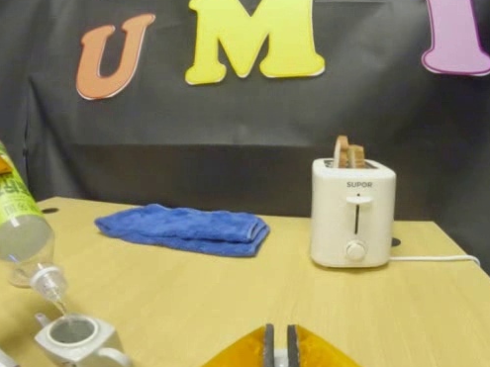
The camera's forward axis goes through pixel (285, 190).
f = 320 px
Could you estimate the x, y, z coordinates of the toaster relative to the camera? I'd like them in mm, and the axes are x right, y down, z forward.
(90, 13, 439)
